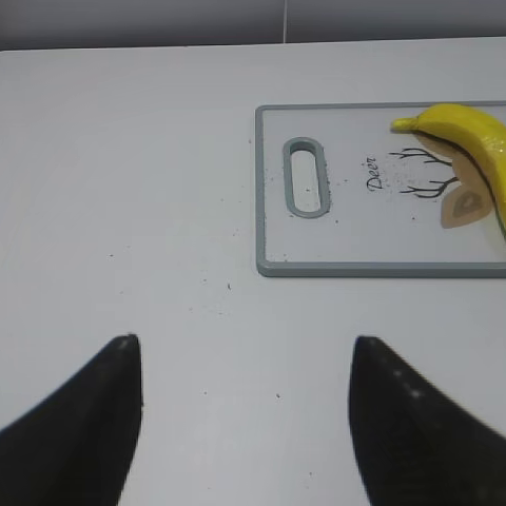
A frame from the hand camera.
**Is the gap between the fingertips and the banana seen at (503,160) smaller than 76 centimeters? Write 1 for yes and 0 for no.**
1

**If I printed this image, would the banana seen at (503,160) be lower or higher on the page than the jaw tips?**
higher

